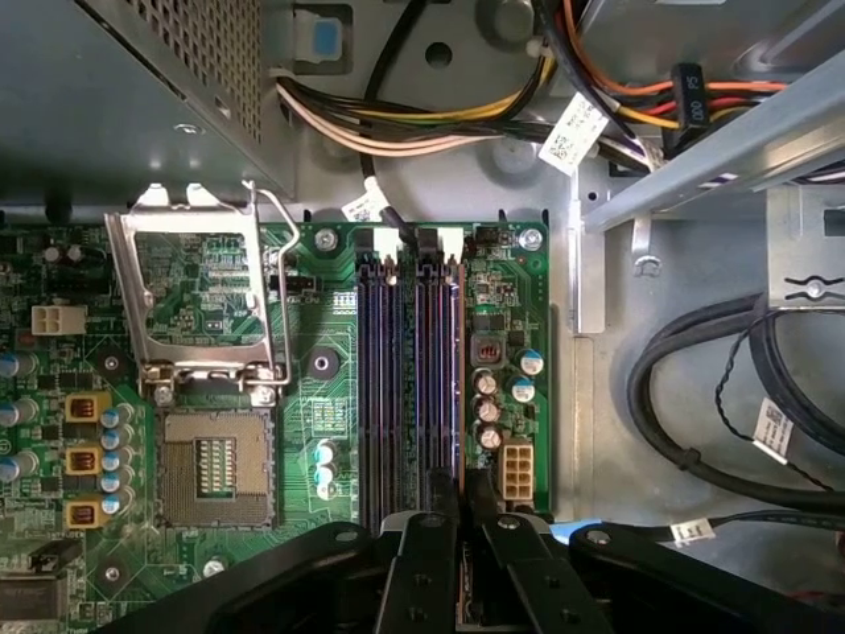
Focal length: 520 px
Q1. Planning a pinch grasp on the open processor socket: how wide is it?
A1. 4.0 centimeters

Q2. To pick up the white connector, how wide is it across?
A2. 1.2 centimeters

Q3. Determine the length of the white connector.
A3. 2.1 centimeters

Q4. please estimate depth for the white connector
A4. 17.4 centimeters

Q5. How far away does the capacitors sit from the point where this was shot?
A5. 17.2 centimeters

Q6. Estimate the distance from the camera to the open processor socket.
A6. 18.2 centimeters

